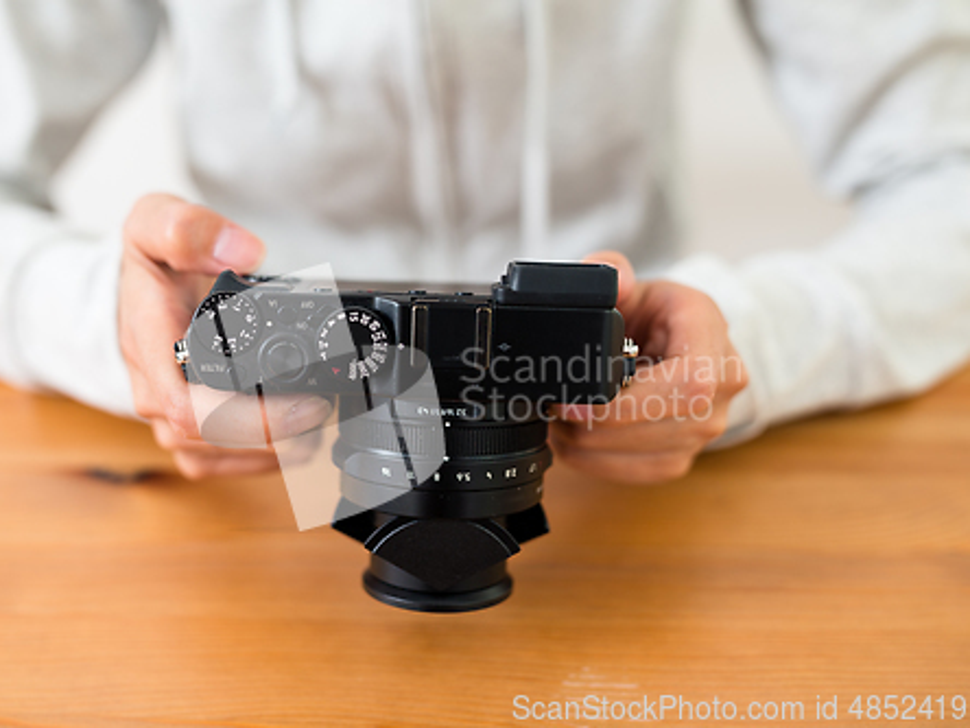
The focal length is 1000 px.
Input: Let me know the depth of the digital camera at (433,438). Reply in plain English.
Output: Measured from the camera, the digital camera at (433,438) is 259 millimetres away.
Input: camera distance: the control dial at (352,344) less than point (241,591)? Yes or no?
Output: yes
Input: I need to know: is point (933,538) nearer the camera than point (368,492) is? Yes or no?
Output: no
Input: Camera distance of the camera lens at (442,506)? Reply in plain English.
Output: The distance from the camera to the camera lens at (442,506) is 263 millimetres.
